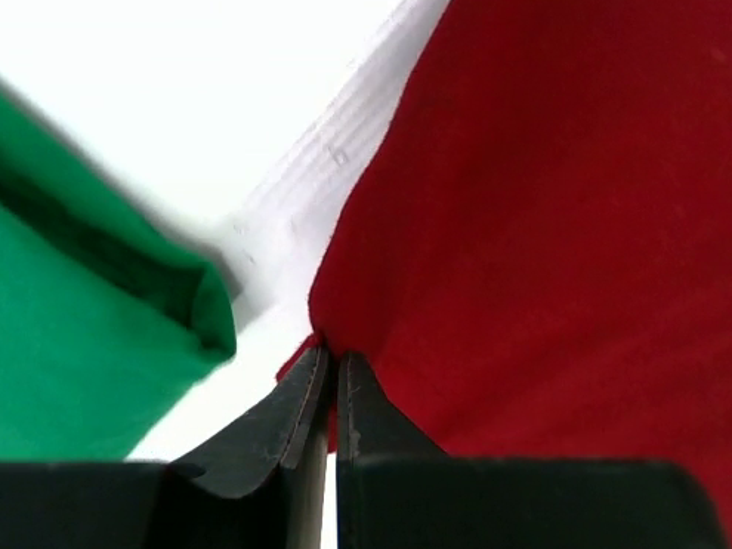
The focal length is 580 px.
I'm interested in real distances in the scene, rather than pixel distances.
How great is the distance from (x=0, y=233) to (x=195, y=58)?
0.079 m

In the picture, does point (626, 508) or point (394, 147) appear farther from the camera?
point (394, 147)

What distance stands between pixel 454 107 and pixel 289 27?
53 millimetres

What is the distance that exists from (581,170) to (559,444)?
107mm

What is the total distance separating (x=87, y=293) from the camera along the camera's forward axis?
0.563 ft

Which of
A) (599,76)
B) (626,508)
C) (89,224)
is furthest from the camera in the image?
(89,224)

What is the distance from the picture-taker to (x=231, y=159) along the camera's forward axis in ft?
0.626

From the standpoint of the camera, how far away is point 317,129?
0.596 feet

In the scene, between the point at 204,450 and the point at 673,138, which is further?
the point at 673,138

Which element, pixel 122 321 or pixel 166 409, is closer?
pixel 122 321

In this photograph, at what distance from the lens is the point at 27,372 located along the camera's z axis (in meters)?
0.189

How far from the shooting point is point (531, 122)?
0.170 metres

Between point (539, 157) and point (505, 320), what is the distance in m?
0.055

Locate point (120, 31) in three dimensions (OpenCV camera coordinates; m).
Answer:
(-0.076, -0.075, 0.178)

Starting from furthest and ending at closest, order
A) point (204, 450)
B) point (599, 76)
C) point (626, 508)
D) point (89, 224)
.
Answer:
1. point (89, 224)
2. point (599, 76)
3. point (204, 450)
4. point (626, 508)

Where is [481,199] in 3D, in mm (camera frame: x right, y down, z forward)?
(36, -23, 181)

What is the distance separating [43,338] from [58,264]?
2.7 centimetres

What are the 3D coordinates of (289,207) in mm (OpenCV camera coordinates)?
(-26, -22, 195)

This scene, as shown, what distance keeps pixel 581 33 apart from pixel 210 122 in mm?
113

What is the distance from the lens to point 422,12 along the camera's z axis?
6.38 inches

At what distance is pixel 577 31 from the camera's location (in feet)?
0.517

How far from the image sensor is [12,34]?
0.604 ft

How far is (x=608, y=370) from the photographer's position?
0.203 meters
